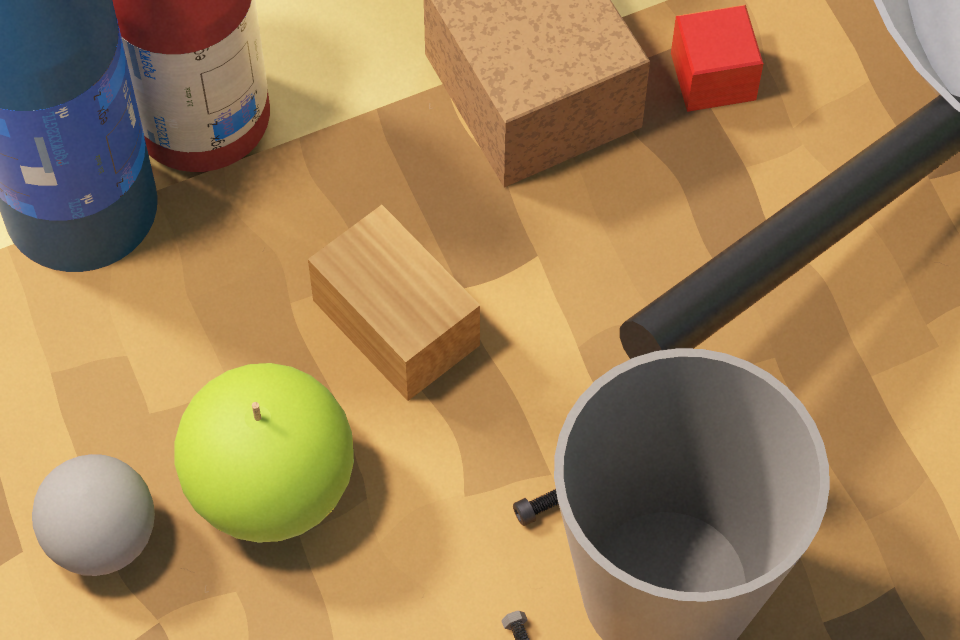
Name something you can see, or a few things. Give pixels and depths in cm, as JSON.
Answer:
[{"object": "cube", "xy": [716, 58], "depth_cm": 91.2}, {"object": "block", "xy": [395, 302], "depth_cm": 85.8}]

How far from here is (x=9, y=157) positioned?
0.829 m

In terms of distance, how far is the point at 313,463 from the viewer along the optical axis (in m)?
0.810

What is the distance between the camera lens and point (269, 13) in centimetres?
95.9

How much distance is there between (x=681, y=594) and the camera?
731 millimetres

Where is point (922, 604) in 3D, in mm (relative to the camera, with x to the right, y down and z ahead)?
(158, 102, 840)

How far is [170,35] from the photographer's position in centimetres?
83.7

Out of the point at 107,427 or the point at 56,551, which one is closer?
the point at 56,551

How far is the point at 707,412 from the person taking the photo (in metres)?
0.794

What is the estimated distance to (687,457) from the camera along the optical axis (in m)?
0.820

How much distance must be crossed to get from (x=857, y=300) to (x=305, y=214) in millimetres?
215

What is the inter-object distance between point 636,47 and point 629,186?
58mm

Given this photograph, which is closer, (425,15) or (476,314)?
(476,314)

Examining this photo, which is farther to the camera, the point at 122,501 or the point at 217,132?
the point at 217,132

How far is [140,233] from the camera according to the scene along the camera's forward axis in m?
0.902

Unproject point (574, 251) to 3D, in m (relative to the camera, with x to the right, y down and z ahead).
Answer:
(0.036, -0.026, 0.905)

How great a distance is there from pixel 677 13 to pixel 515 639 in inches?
10.93

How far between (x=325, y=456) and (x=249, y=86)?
0.524 feet
